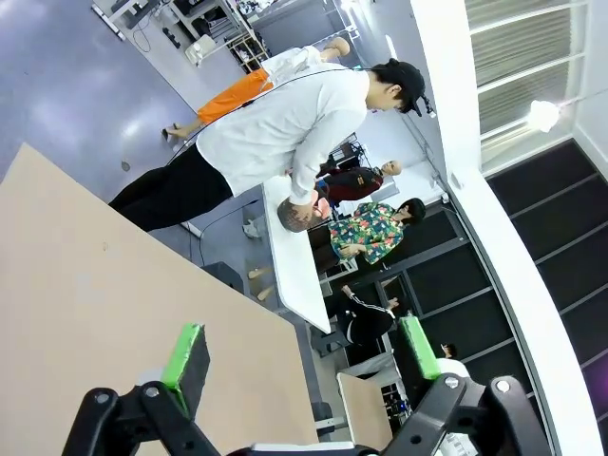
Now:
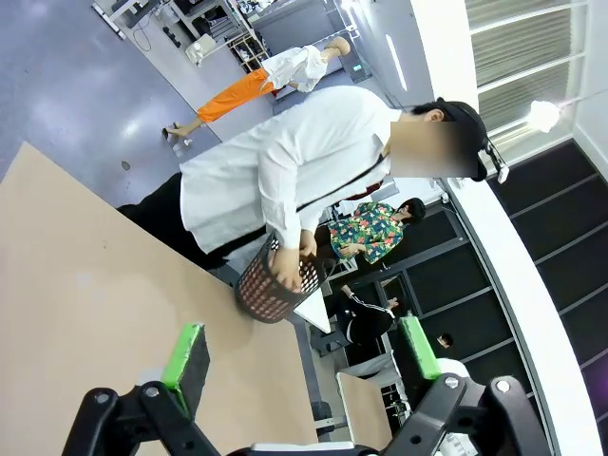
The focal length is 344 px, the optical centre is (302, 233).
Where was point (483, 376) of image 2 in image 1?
[483, 376]
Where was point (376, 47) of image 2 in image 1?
[376, 47]
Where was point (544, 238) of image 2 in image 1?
[544, 238]
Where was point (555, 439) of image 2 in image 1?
[556, 439]
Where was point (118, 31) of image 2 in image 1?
[117, 32]
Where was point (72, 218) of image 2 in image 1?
[72, 220]
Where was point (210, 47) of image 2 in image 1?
[210, 48]
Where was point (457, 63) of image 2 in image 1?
[456, 63]
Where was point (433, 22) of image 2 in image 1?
[433, 22]
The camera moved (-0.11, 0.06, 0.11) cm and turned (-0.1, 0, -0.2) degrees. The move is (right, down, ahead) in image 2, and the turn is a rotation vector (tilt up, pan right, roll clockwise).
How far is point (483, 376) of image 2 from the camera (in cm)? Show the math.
Match in image 1: (483, 376)
Lens distortion: too large to triangulate
Estimated depth ≈ 367.3 cm
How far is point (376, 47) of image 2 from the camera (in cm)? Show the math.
Match in image 1: (376, 47)
Lens distortion: too large to triangulate
Estimated depth ≈ 484.1 cm
